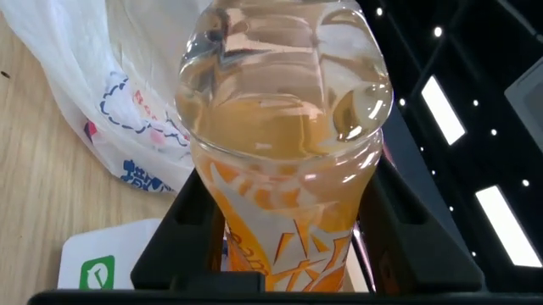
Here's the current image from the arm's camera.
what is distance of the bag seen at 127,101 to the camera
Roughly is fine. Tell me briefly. Close to 19 cm.
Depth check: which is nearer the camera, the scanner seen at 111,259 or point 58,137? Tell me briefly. Going with the scanner seen at 111,259.
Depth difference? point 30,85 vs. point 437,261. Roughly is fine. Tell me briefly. Point 30,85 is farther by 10 cm.
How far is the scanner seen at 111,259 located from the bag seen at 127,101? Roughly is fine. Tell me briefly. Just about 10 cm.
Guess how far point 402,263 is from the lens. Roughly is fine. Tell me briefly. It's roughly 7 cm from the lens.
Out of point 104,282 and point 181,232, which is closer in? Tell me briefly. Point 181,232, it seems.
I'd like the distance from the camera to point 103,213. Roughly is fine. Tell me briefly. Its depth is about 19 cm.
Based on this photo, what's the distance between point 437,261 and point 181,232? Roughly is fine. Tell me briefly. Somewhere around 7 cm.
